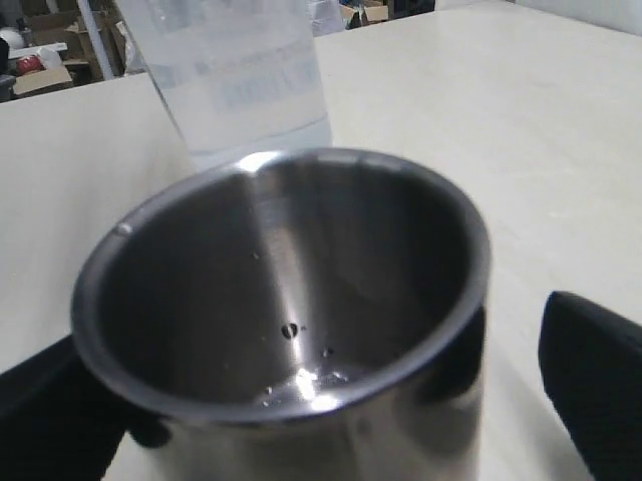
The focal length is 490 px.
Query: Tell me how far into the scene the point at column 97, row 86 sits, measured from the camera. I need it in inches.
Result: roughly 19.0 inches
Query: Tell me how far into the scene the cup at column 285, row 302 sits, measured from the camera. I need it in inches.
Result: roughly 5.2 inches
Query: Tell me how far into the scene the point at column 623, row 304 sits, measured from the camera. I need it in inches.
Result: roughly 7.0 inches
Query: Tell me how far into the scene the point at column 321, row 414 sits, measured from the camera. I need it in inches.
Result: roughly 2.4 inches
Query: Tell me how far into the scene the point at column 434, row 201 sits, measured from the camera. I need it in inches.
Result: roughly 3.7 inches
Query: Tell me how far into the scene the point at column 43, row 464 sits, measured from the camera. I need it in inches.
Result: roughly 3.0 inches
